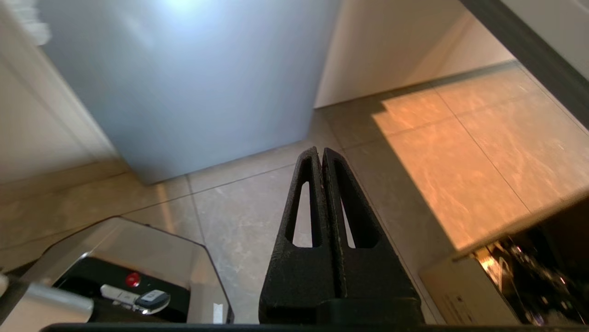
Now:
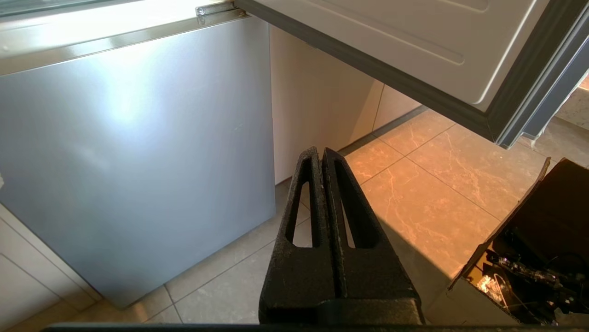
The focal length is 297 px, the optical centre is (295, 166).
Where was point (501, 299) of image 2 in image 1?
[498, 282]
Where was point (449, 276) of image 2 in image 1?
[455, 247]
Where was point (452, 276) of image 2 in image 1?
[458, 248]
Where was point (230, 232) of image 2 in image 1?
[257, 144]
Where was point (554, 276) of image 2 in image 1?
[562, 279]
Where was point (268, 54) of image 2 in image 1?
out of view
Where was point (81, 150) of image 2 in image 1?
[127, 20]
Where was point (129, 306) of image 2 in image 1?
[152, 184]
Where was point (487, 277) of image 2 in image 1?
[491, 258]
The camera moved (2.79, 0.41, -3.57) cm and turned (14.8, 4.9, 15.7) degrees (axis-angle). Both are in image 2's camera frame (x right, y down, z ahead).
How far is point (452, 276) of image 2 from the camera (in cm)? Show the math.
Match in image 1: (458, 248)
Lens distortion: small
Corrected for the turn = (458, 248) rotated by (-14.8, -4.9, -15.7) degrees = (466, 283)
Disparity in x = 466 − 452 = 14 px
Pixels from centre = 466 − 295 = 171 px
Depth = (focal length × move right − pixels from centre × move ahead) ÷ disparity = (297 × 2.79 − 171 × (-3.57)) ÷ 14 = (828.63 − (-610.47)) ÷ 14 = 1439.1 ÷ 14 = 102.8 cm
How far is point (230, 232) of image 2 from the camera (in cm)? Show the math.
Match in image 1: (257, 144)
Lens distortion: small
Corrected for the turn = (257, 144) rotated by (-14.8, -4.9, -15.7) degrees = (236, 236)
Disparity in x = 236 − 230 = 6 px, too small to triangulate
Estimated depth ≈ 106.1 cm
